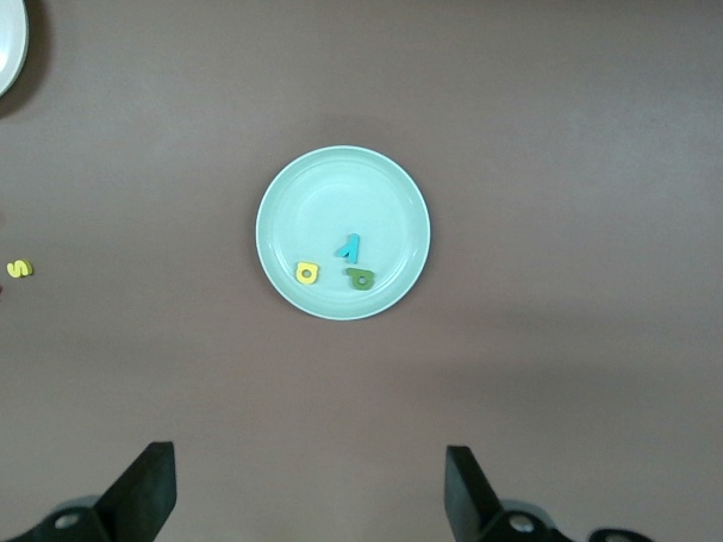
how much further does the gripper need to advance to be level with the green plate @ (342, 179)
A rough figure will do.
39 centimetres
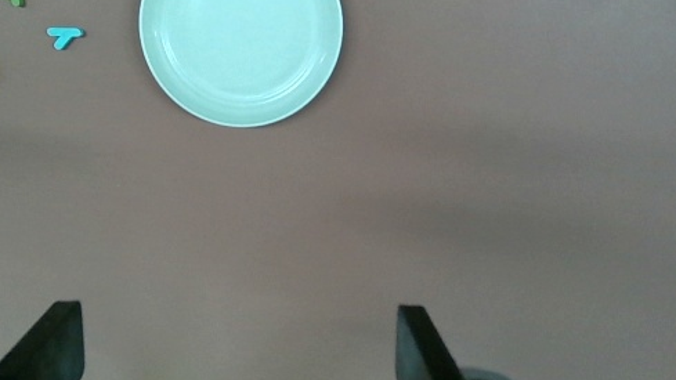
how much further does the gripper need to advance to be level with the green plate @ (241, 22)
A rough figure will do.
39 centimetres
